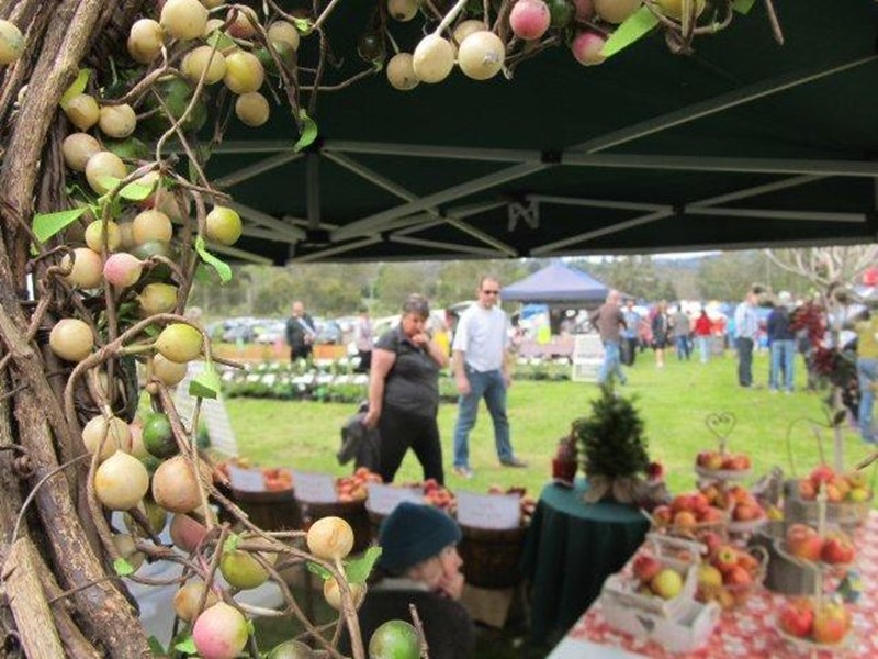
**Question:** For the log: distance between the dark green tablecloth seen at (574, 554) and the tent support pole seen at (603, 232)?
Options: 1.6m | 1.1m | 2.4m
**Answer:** 1.6m

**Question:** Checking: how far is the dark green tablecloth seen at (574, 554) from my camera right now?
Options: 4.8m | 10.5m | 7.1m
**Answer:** 4.8m

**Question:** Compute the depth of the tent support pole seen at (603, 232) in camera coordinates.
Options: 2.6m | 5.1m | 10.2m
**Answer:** 5.1m

